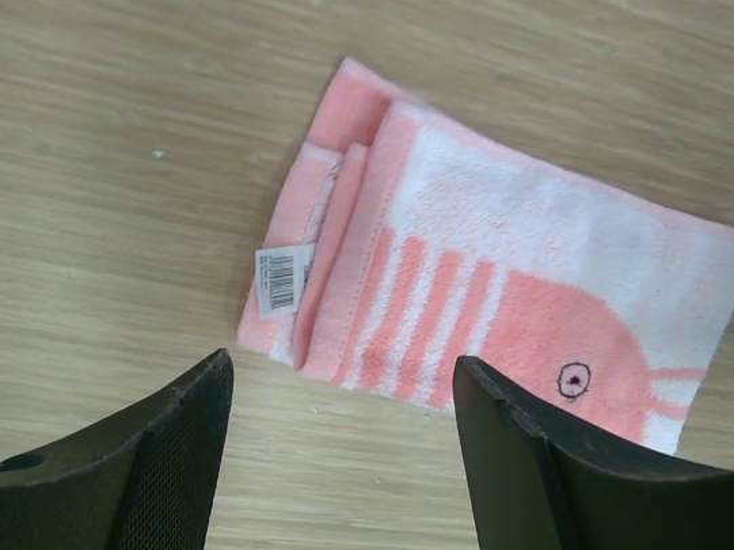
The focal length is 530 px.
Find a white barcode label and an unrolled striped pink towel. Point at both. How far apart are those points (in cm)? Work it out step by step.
White barcode label: at (281, 266), depth ≈ 23.4 cm
Unrolled striped pink towel: at (594, 292), depth ≈ 26.6 cm
Offset in the image plane ≈ 15.3 cm
Depth offset = 26.6 − 23.4 = 3.2 cm
Total distance = √(offset in the image plane² + depth offset²) = √(15.3² + 3.2²) = 15.6 cm
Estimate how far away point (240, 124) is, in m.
0.236
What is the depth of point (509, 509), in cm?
10.2
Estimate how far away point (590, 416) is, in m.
0.276
